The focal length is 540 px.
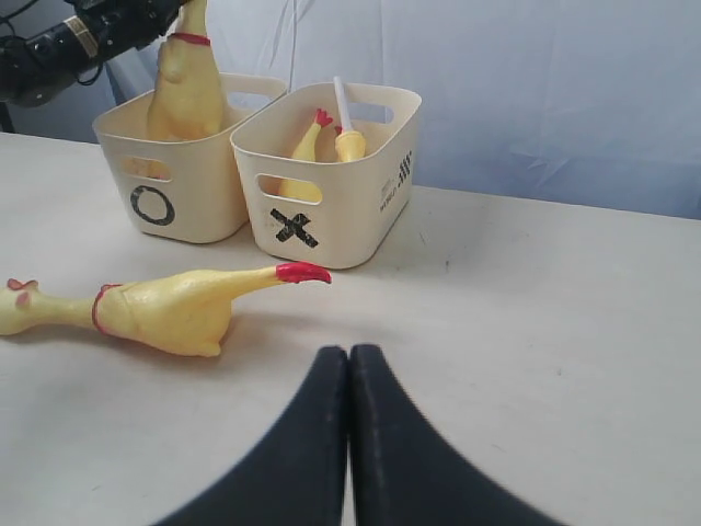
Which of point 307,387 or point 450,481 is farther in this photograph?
point 307,387

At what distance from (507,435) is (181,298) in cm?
30.3

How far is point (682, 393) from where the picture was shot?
0.47 m

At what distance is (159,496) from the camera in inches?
16.14

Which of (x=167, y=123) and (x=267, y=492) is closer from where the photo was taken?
(x=267, y=492)

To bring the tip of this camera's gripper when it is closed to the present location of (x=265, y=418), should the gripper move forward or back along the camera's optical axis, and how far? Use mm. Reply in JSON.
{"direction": "forward", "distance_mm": 345}

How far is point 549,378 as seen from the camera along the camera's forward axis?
0.49m

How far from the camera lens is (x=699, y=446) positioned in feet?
1.39

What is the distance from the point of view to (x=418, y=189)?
0.79 m

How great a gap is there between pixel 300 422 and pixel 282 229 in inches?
21.26

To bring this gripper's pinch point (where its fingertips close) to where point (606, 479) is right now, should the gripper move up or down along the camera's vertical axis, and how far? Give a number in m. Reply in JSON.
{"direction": "down", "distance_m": 0.147}

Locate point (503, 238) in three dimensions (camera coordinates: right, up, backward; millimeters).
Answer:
(194, 2, -679)

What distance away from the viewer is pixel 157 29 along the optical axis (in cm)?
57.8

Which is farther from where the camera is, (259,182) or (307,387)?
(259,182)

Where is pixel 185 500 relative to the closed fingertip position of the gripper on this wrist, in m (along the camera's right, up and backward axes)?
(-0.122, -0.163, -0.287)

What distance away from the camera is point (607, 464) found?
41.7cm

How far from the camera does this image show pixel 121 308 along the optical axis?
0.51 metres

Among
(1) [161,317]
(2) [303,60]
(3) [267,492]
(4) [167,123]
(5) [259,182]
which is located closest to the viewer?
(3) [267,492]

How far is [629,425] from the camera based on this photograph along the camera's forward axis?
0.44 m

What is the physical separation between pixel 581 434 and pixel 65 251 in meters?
0.62

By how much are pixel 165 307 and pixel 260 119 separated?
275 millimetres

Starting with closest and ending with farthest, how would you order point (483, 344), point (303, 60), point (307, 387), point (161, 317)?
point (307, 387) → point (161, 317) → point (483, 344) → point (303, 60)

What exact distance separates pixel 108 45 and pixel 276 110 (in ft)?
0.69

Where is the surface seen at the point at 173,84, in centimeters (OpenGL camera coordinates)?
(-21.2, 18.7, -65.8)

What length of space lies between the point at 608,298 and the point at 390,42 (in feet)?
1.61

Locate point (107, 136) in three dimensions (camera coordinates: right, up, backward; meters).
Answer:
(-0.277, 0.119, -0.626)

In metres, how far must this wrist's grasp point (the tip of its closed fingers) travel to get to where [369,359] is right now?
0.01
